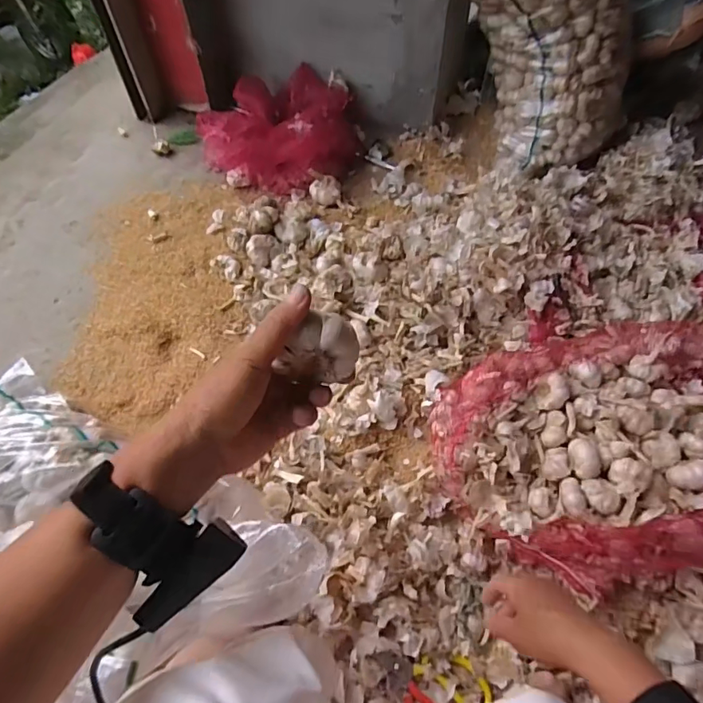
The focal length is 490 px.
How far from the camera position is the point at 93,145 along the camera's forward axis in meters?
1.327

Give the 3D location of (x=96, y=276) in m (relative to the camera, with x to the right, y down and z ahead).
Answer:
(-0.542, -0.160, 1.034)

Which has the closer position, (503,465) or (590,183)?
(503,465)

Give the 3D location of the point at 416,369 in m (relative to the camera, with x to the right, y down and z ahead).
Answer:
(0.116, 0.032, 0.874)

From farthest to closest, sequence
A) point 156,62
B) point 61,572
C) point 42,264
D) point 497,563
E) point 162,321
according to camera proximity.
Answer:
point 156,62 > point 42,264 > point 162,321 > point 497,563 > point 61,572

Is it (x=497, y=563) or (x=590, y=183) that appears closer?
(x=497, y=563)

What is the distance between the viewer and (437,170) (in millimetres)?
1227

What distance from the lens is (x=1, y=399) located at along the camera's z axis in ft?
2.752

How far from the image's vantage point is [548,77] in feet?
3.528

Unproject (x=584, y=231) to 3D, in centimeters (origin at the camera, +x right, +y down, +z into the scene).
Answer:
(47.8, -24.6, 100.1)

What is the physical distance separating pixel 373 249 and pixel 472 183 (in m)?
0.305

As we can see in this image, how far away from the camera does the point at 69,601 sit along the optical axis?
0.257 m

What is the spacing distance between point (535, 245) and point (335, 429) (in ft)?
1.748

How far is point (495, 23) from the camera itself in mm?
1048

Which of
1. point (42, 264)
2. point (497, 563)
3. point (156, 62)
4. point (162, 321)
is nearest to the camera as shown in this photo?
point (497, 563)

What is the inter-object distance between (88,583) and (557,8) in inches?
47.65

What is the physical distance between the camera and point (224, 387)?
305mm

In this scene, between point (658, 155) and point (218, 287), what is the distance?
1027 mm

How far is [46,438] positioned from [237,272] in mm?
458

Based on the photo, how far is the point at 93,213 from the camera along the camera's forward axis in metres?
1.149

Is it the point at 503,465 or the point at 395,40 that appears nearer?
the point at 503,465

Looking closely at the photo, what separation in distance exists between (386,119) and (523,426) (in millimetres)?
918

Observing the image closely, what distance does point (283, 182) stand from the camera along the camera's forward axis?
1.173 m
